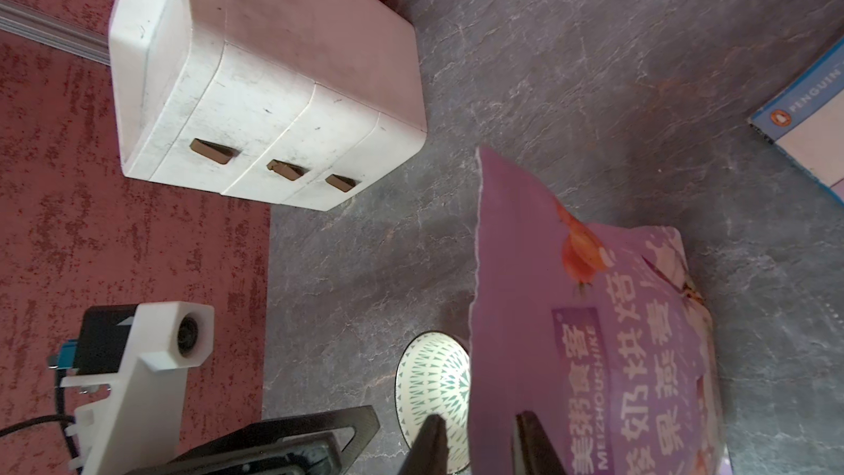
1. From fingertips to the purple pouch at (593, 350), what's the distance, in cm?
6
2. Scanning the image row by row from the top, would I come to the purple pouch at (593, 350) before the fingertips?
yes
